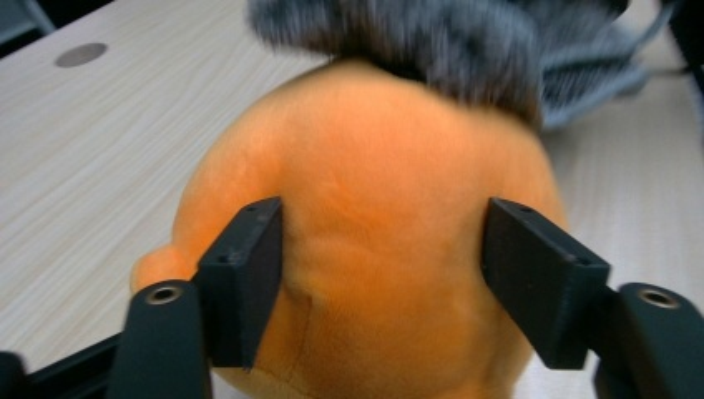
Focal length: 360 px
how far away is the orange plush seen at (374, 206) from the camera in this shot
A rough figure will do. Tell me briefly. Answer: The depth is 9 cm.
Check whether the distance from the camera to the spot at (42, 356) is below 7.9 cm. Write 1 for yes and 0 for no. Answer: 0
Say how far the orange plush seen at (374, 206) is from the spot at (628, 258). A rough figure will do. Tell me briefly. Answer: About 15 cm, straight-line.
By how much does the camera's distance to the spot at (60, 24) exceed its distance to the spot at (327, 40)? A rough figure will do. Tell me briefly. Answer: About 153 cm further away.
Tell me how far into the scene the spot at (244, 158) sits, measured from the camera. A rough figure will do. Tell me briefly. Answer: I'd estimate 9 cm.
